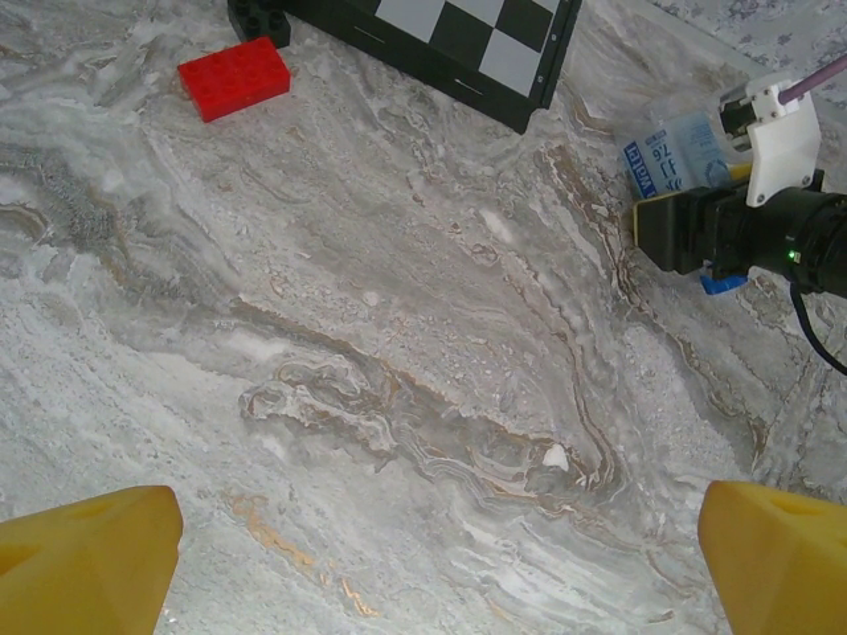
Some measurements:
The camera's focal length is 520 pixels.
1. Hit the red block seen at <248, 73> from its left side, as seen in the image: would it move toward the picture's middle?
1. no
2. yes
2.
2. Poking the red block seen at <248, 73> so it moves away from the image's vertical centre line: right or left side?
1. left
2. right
2.
